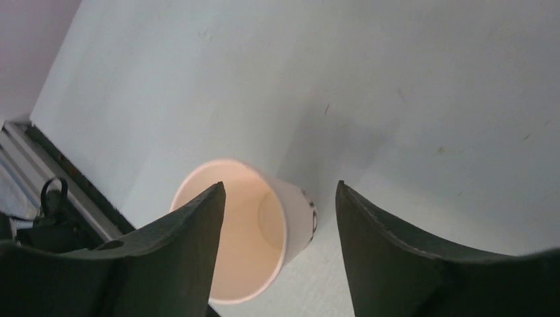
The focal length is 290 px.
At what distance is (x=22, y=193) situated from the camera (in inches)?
18.25

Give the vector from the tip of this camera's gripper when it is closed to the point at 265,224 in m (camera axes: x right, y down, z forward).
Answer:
(-0.015, 0.048, 0.131)

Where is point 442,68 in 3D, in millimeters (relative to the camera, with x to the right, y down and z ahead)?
(134, -76, 237)

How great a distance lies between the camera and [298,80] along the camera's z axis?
28.9 cm

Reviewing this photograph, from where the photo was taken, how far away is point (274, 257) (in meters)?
0.261

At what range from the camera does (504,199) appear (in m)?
0.209

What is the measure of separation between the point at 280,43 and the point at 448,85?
16.8 centimetres

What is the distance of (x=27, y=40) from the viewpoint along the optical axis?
0.480 meters

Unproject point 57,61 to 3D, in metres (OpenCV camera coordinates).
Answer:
(-0.384, -0.165, 0.479)

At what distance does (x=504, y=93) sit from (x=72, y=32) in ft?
1.974

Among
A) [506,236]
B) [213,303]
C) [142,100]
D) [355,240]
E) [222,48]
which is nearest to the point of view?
[355,240]

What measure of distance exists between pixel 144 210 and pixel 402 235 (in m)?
0.343

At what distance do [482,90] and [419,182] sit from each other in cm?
8.8

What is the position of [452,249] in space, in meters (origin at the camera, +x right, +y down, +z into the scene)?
(0.044, 0.023, 0.073)

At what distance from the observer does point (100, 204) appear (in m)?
0.393

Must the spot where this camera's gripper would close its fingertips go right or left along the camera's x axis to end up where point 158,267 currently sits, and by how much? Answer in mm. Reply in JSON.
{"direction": "left", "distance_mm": 29}

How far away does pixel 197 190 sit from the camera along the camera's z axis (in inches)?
7.89

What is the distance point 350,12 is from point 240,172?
0.642ft

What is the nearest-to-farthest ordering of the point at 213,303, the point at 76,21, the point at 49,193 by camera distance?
the point at 213,303, the point at 49,193, the point at 76,21

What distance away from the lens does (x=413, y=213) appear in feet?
0.763

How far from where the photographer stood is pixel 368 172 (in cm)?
25.1

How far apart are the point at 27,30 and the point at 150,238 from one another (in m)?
0.605

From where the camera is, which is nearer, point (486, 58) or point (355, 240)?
point (355, 240)

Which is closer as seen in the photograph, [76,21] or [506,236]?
[506,236]

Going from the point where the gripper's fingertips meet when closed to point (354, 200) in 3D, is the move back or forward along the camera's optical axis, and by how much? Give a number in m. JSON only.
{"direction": "back", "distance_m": 0.031}

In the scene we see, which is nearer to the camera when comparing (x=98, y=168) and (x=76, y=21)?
(x=98, y=168)

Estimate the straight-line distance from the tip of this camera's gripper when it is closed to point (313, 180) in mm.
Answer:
125
